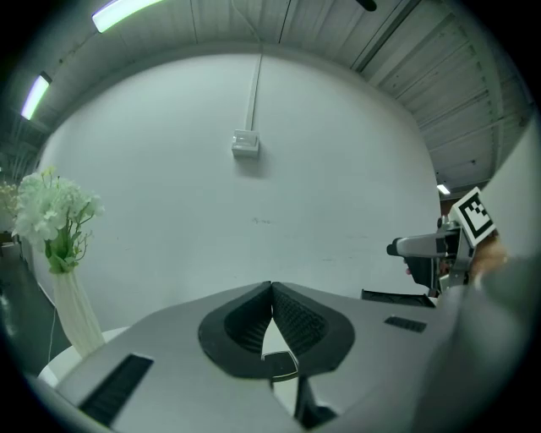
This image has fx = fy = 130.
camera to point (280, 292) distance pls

0.091 m

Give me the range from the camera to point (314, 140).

0.470 m

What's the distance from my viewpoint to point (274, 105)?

0.456 m

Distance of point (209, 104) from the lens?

0.413 m

